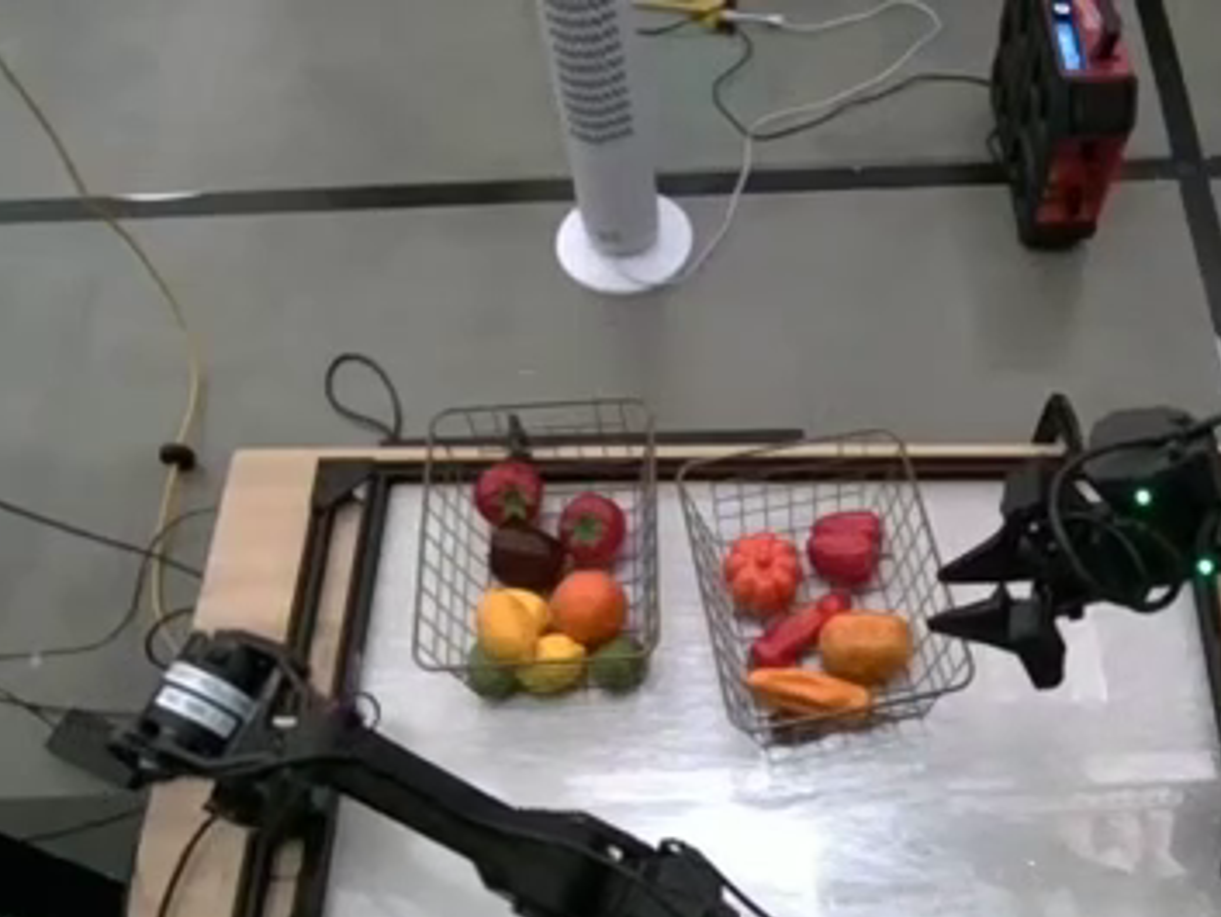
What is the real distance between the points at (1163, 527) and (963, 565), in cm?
17.9
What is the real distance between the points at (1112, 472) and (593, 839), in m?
0.416
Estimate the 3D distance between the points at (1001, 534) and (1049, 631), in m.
0.121
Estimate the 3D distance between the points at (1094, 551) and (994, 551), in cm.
10.5
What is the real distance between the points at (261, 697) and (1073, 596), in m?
0.537
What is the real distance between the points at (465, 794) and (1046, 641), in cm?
38.7
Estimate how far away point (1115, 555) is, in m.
0.726
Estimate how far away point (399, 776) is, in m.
0.689
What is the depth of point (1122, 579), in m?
0.733
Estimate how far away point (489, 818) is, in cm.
72.3
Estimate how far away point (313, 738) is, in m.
0.661
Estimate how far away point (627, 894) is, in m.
0.779
